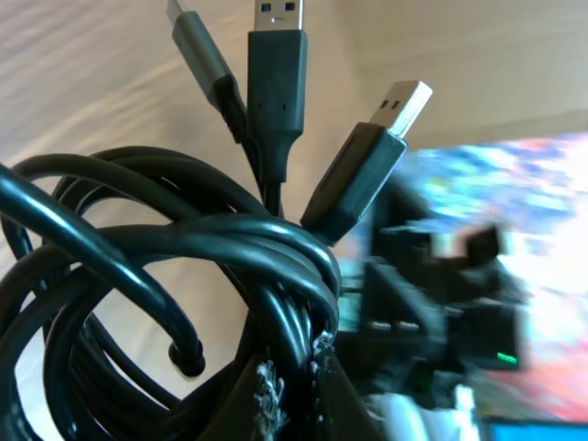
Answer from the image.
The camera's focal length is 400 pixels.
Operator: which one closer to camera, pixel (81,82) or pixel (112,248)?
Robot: Pixel (112,248)
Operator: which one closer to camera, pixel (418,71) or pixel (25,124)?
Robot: Pixel (25,124)
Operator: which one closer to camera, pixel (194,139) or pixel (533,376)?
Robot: Pixel (194,139)
